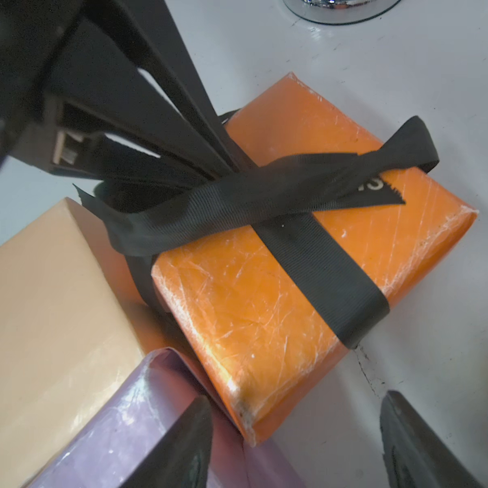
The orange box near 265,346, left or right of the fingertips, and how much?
0.003 metres to the left
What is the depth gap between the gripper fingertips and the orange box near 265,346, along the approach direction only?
0.022 metres
